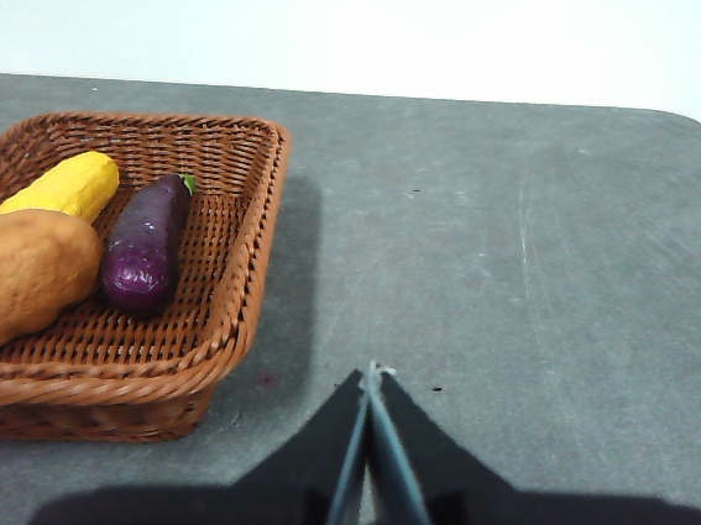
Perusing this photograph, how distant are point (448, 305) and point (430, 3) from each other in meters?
0.45

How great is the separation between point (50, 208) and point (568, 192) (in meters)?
0.41

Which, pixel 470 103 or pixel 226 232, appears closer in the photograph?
pixel 226 232

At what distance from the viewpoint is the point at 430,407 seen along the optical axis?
0.921 feet

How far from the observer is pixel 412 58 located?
695 millimetres

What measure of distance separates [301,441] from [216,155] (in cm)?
37.2

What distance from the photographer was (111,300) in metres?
0.29

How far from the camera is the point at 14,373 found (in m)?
0.20

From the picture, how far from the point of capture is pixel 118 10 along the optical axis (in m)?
0.68

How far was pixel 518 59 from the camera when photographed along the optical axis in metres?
0.69

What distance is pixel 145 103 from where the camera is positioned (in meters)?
0.64

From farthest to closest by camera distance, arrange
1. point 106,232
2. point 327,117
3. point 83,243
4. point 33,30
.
point 33,30
point 327,117
point 106,232
point 83,243

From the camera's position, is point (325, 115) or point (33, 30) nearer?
point (325, 115)

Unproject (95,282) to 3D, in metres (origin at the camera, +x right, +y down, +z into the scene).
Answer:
(-0.134, 0.011, 0.301)

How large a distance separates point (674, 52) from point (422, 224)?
473mm

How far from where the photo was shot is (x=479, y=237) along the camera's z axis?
427mm

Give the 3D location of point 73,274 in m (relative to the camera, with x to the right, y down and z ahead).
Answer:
(-0.136, 0.006, 0.283)

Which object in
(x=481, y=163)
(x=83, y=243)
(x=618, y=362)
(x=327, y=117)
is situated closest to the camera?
(x=83, y=243)

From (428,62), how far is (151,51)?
0.34m

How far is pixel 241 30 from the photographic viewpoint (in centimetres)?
68.3

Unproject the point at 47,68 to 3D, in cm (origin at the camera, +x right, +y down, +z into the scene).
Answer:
(-37.5, -24.1, 71.7)

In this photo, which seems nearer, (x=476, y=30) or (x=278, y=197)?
(x=278, y=197)

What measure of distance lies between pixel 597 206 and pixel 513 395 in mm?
258
